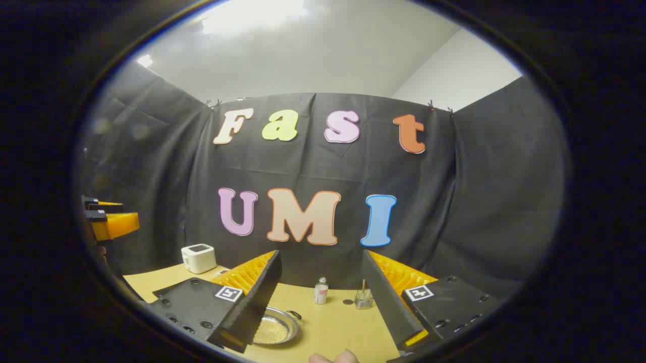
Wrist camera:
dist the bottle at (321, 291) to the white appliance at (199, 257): 68.0 cm
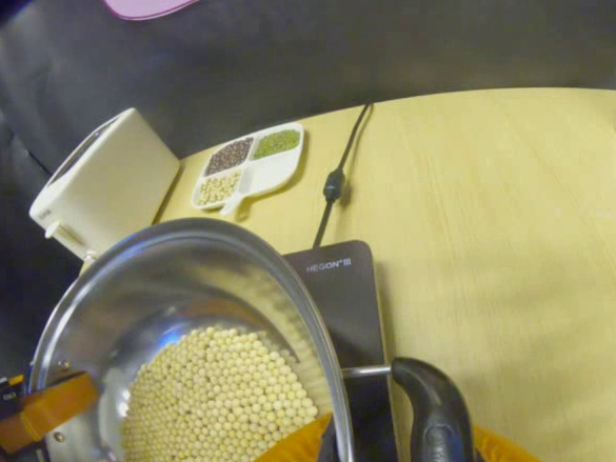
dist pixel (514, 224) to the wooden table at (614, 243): 9.9 cm
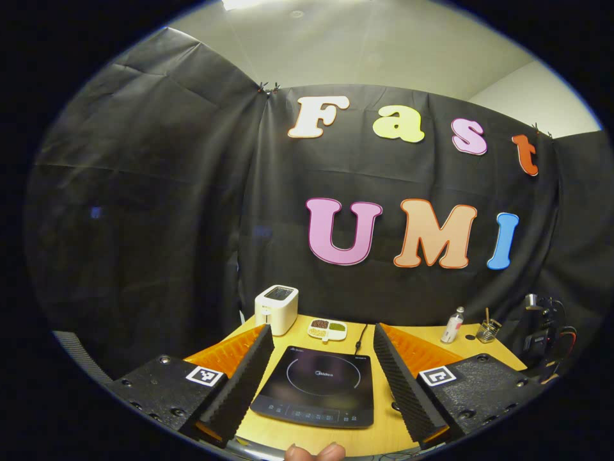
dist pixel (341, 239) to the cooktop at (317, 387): 61.3 cm
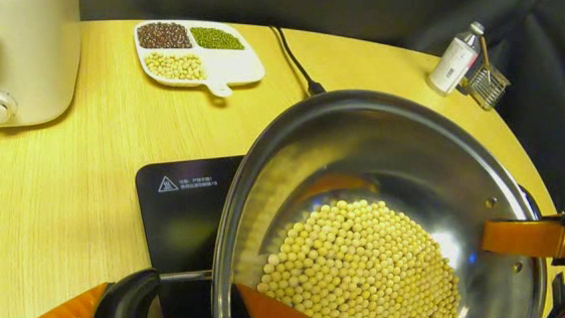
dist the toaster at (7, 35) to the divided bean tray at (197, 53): 23.2 cm
